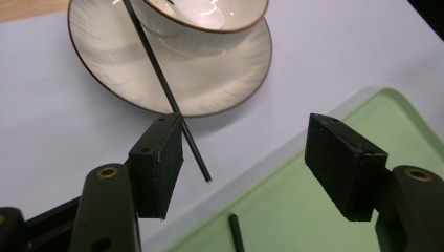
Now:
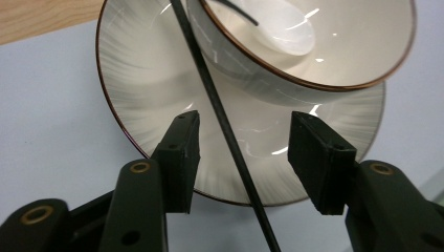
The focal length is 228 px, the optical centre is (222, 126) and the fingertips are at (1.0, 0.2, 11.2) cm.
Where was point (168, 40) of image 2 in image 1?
[120, 23]
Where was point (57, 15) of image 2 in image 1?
[36, 9]
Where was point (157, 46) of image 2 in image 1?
[113, 26]
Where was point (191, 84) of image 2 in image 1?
[137, 51]
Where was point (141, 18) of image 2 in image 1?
[101, 7]
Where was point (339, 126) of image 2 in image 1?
[248, 69]
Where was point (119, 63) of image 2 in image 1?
[85, 33]
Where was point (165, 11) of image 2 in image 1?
[117, 2]
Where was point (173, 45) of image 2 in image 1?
[124, 26]
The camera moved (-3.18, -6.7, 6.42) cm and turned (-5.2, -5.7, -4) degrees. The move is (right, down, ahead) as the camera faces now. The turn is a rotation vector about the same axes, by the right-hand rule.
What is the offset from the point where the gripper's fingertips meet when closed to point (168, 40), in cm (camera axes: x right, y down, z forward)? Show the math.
Match in image 1: (120, 23)
Lens distortion: small
Without the rotation = (120, 23) rotated by (5.2, 5.7, 4) degrees = (150, -5)
Disparity in y = -5 - 40 = -45 px
Pixels from centre = -5 - 126 = -131 px
Depth = (focal length * move down - pixels from centre * move ahead) / disparity = (228 * (-6.7) - (-131) * 6.42) / (-45) = (-1527.6 - (-841.02)) / (-45) = -686.58 / (-45) = 15.3 cm
Right of the camera = (x - centre x) * depth / focal length = (168 - 222) * 15.3 / 228 = -3.6 cm
Down from the camera = (y - centre y) * depth / focal length = (40 - 126) * 15.3 / 228 = -5.8 cm
Offset = (right, down, depth) - fingertips = (-3.6, -5.8, 15.3) - (1.0, 0.2, 11.2) = (-4.6, -6.0, 4.1) cm
Is that point where the fingertips would close? no
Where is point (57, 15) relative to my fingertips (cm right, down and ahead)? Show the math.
Match in image 1: (36, 9)
Lens distortion: small
Without the rotation = (36, 9) rotated by (5.2, 5.7, 4) degrees = (71, -21)
Disparity in y = -21 - 15 = -36 px
Pixels from centre = -21 - 126 = -147 px
Depth = (focal length * move down - pixels from centre * move ahead) / disparity = (228 * (-6.7) - (-147) * 6.42) / (-36) = (-1527.6 - (-943.74)) / (-36) = -583.86 / (-36) = 16.2 cm
Right of the camera = (x - centre x) * depth / focal length = (57 - 222) * 16.2 / 228 = -11.7 cm
Down from the camera = (y - centre y) * depth / focal length = (15 - 126) * 16.2 / 228 = -7.9 cm
Offset = (right, down, depth) - fingertips = (-11.7, -7.9, 16.2) - (1.0, 0.2, 11.2) = (-12.7, -8.1, 5.0) cm
Is that point where the fingertips would close? no
